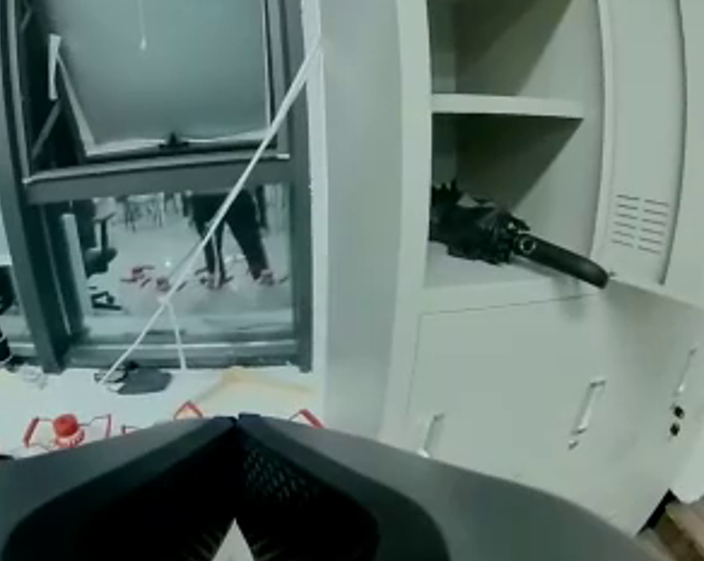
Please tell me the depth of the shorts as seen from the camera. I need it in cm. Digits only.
Not in this picture.
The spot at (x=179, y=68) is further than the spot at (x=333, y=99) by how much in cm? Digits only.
36.9
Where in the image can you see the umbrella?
(x=512, y=237)
